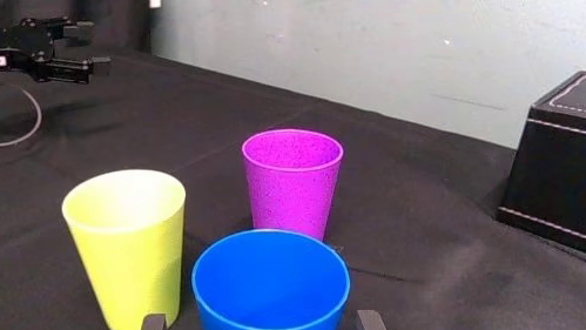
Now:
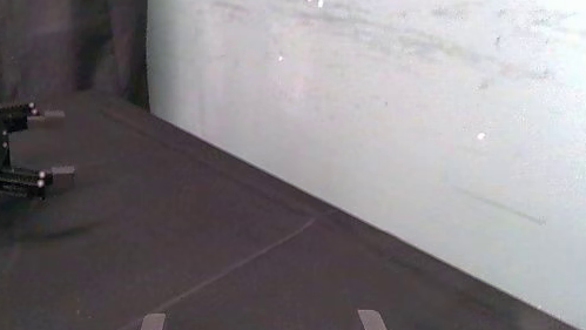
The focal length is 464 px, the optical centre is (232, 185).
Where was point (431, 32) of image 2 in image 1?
out of view
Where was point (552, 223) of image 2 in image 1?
[512, 109]
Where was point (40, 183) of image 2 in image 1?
[85, 68]
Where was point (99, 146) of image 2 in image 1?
[113, 78]
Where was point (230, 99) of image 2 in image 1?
[222, 50]
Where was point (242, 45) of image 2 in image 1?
out of view
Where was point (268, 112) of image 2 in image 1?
[257, 55]
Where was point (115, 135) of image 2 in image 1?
[126, 70]
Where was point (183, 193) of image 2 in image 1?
[194, 100]
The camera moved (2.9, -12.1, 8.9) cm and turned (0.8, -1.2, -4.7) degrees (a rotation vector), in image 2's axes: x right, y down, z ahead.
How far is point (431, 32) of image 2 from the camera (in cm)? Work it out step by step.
Match in image 1: out of view, so can't triangulate
Depth by eye ≈ 65.6 cm
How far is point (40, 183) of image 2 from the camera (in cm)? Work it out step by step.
Match in image 1: (85, 68)
Lens distortion: small
Corrected for the turn = (85, 68) rotated by (-0.8, 1.2, 4.7) degrees = (106, 64)
Disparity in y = 64 - 183 = -119 px
Pixels from centre = 64 - 185 = -121 px
Depth = (focal length · move down - pixels from centre · move ahead) / disparity = (464 · (-12.1) - (-121) · 8.9) / (-119) = (-5614.4 - (-1076.9)) / (-119) = -4537.5 / (-119) = 38.1 cm
